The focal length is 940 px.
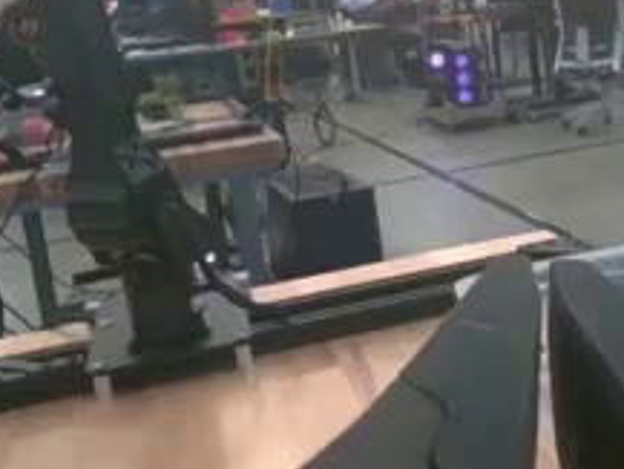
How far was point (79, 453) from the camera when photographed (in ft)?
2.27

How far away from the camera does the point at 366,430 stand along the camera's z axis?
65 millimetres

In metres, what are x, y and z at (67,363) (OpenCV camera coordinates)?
(-0.192, 0.102, 0.806)

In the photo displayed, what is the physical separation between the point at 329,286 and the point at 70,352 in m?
0.23

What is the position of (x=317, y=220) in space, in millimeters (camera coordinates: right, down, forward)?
(26, -45, 2724)

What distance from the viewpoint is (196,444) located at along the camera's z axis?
668mm

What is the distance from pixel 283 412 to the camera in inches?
27.21

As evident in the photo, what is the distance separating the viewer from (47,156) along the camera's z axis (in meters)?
2.24

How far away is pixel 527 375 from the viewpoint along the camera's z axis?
73 mm

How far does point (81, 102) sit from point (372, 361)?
294 mm

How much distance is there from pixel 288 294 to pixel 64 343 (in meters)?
0.20

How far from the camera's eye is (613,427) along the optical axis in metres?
0.08

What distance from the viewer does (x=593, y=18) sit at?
479.6cm

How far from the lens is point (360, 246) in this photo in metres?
2.75

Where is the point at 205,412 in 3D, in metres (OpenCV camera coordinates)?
(-0.074, 0.129, 0.717)
